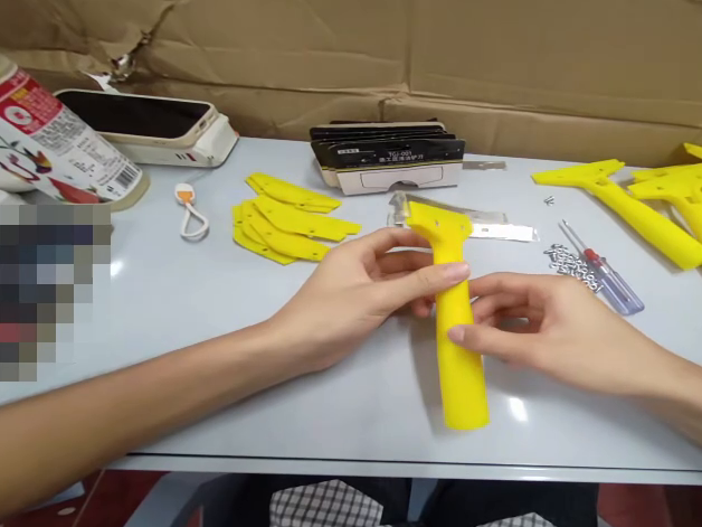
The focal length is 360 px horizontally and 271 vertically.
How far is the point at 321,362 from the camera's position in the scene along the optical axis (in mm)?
226

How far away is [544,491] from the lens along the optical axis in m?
0.381

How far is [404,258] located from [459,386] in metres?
0.122

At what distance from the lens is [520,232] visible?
298mm

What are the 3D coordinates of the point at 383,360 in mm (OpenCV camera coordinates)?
(23, 93, 256)

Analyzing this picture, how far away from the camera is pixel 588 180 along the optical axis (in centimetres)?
32.5

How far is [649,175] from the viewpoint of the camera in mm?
302

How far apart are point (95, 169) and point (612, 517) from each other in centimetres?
135.2

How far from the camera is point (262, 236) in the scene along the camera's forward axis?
13.29 inches

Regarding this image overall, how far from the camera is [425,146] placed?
0.302 m

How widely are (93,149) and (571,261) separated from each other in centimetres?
40.2

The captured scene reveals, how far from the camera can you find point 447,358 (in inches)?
8.22

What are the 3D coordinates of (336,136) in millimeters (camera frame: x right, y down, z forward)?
(-8, -135, 312)

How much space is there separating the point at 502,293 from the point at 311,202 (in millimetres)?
215

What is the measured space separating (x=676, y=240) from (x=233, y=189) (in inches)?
16.11

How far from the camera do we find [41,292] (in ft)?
1.156

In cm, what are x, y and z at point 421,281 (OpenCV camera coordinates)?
(4.0, 1.3, 20.1)

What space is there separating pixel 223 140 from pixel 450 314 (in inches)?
12.76
